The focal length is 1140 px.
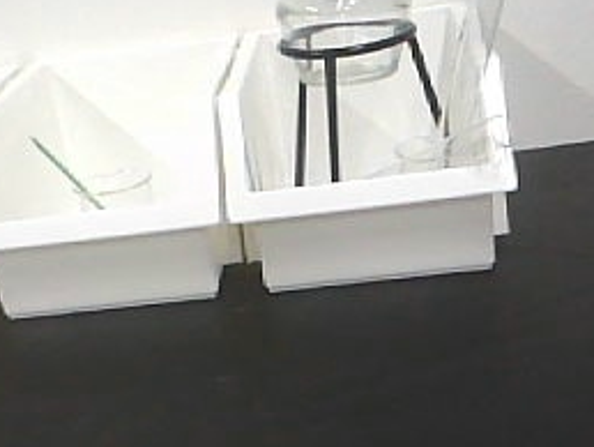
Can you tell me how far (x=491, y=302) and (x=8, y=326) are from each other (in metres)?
0.272

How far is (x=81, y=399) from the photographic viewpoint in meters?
0.549

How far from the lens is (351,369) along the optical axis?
1.773 ft

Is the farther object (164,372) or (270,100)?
(270,100)

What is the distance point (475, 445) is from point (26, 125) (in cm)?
39.7

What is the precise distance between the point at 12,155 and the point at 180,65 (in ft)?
0.519

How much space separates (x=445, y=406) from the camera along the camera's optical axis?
1.635ft

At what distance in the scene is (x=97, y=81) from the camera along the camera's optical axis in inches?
31.60

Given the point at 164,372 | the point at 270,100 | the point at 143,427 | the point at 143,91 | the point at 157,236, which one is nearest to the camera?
the point at 143,427

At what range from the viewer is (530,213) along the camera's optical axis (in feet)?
2.301

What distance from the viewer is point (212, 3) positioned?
0.791 meters

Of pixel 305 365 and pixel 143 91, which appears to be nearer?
pixel 305 365

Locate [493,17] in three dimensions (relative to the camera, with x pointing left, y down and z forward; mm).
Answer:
(-101, -106, 599)

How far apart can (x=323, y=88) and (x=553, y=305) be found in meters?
0.179

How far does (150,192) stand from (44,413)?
0.240 meters

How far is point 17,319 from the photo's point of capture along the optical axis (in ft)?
2.137

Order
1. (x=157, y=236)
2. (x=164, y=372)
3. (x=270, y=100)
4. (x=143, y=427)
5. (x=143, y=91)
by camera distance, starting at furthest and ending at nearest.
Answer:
(x=143, y=91) > (x=270, y=100) > (x=157, y=236) > (x=164, y=372) > (x=143, y=427)

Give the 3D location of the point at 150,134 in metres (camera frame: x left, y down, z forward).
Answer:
(0.105, -0.064, 0.812)

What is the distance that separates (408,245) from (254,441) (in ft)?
0.560

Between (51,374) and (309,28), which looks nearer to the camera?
(51,374)

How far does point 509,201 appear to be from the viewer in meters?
0.724

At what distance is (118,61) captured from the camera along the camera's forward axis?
0.799m

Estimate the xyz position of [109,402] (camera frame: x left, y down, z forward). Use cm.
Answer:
(9.1, 8.7, 54.3)
